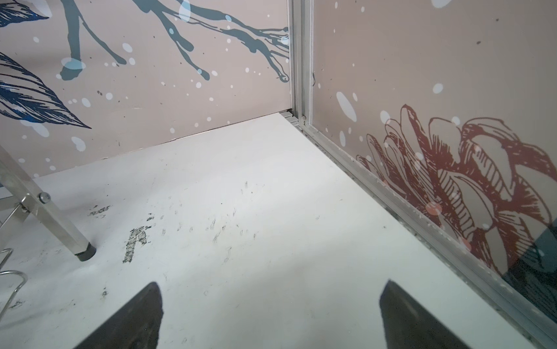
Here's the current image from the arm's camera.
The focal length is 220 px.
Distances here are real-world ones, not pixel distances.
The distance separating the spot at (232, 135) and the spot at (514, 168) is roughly 38.5 centimetres.
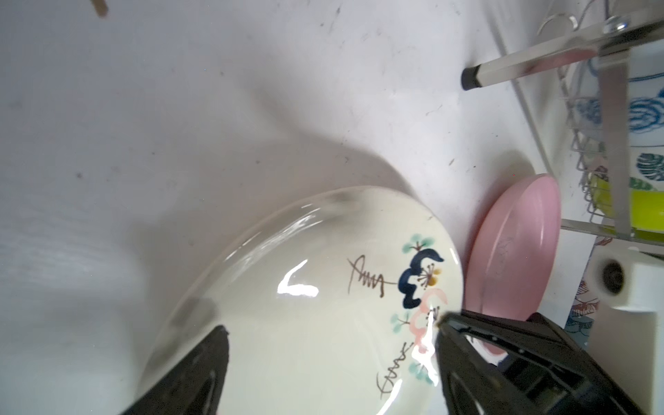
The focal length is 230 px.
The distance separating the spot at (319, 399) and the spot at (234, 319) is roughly 8.4 centimetres.
